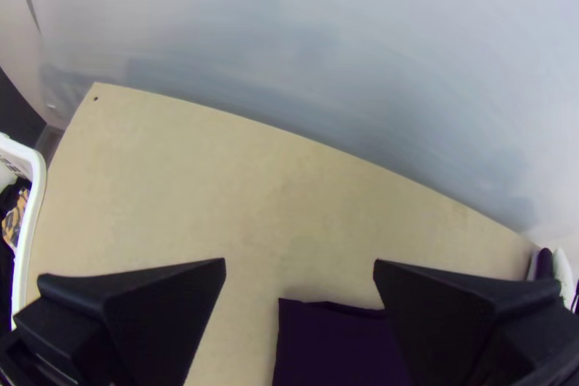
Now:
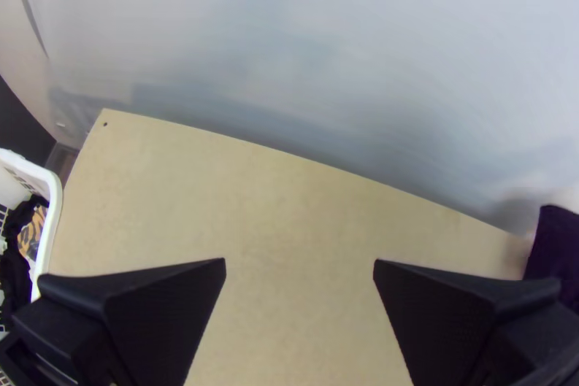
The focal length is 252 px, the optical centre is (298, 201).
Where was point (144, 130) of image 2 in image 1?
[137, 106]
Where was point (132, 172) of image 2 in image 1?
[122, 151]
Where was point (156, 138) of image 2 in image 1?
[150, 114]
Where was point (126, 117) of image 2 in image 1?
[118, 92]
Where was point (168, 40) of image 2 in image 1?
[167, 11]
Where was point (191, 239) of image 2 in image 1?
[186, 227]
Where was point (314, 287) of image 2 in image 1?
[319, 281]
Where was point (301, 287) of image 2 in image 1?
[306, 281]
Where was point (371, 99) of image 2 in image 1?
[382, 83]
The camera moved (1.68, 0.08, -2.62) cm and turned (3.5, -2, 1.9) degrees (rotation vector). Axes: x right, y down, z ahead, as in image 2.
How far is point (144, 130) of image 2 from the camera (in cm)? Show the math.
Same point in image 1: (137, 106)
Lens distortion: too large to triangulate
Estimated depth ≈ 29.3 cm
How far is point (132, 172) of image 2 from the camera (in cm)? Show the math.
Same point in image 1: (122, 151)
Lens distortion: too large to triangulate
Estimated depth ≈ 27.4 cm
